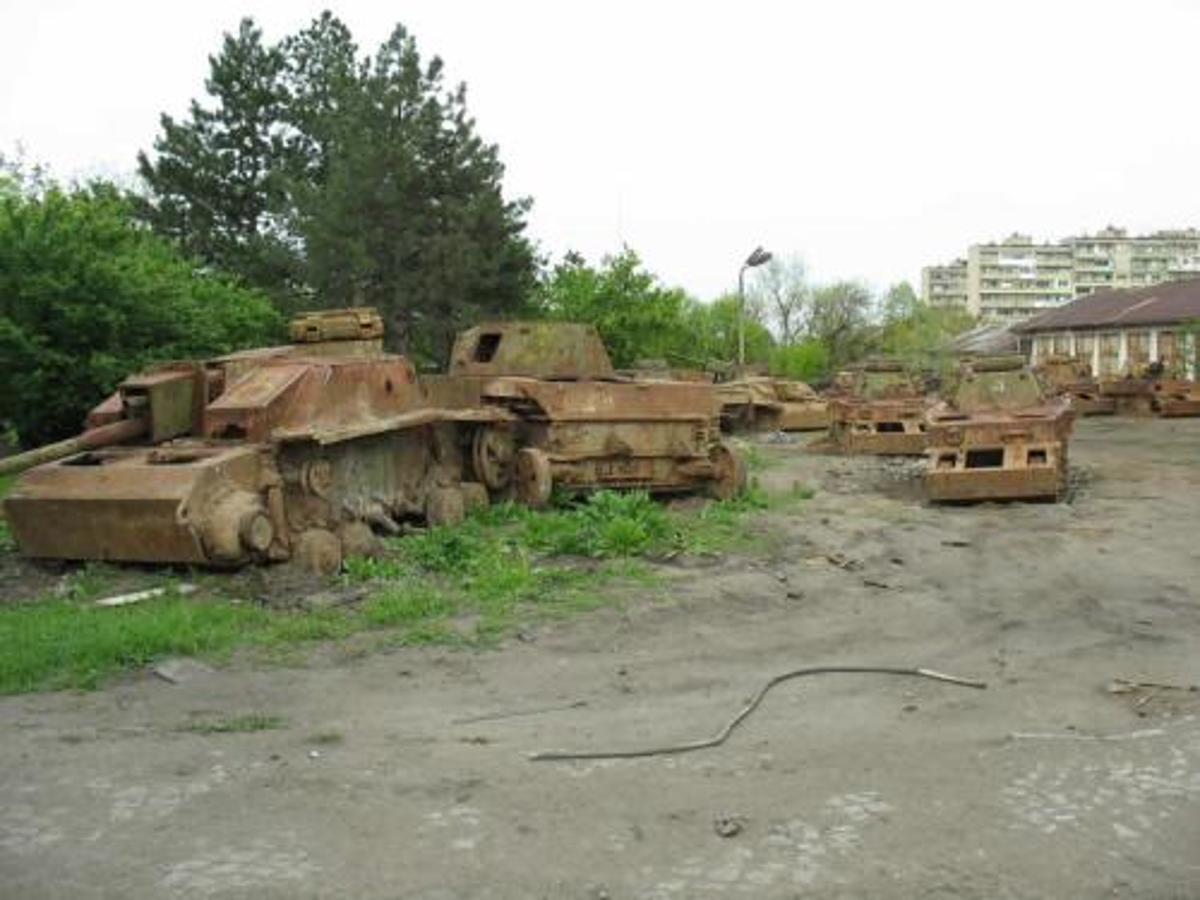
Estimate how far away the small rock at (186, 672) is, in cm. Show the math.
Edges: (150, 669), (213, 669)
Actual size ≈ 37.1 cm
Apparent size = 213 − 150 = 63 px
Focal length ≈ 1220 px
Distance = focal length × actual size ÷ apparent size = 1220 × 37.1 ÷ 63 = 718.4 cm
